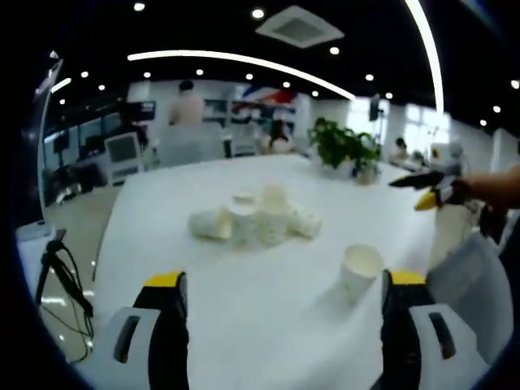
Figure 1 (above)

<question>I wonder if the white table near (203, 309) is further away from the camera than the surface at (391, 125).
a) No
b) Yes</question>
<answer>a</answer>
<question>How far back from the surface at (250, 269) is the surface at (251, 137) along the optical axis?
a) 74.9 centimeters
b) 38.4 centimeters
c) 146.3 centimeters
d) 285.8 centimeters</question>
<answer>d</answer>
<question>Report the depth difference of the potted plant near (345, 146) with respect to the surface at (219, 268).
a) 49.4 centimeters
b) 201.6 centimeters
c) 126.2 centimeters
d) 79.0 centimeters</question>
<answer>a</answer>
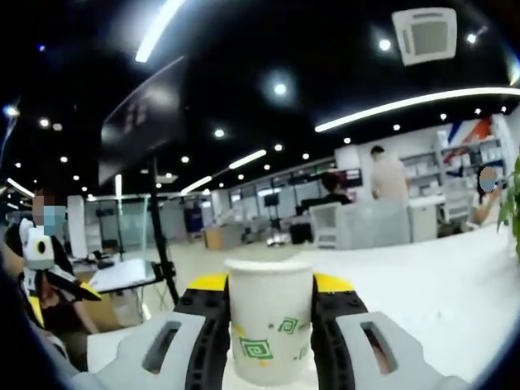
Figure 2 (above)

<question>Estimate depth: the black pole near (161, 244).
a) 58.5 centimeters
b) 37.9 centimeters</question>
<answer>a</answer>
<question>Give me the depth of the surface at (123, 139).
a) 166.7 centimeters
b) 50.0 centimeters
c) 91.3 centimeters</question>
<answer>b</answer>
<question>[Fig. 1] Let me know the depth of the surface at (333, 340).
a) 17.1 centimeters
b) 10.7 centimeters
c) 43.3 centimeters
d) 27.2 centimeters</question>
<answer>a</answer>
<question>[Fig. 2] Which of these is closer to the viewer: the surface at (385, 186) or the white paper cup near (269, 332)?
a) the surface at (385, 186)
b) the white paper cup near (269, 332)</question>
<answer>b</answer>
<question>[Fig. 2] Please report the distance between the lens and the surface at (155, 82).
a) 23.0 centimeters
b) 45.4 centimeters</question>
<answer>b</answer>
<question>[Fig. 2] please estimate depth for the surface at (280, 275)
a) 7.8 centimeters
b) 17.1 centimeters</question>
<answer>a</answer>
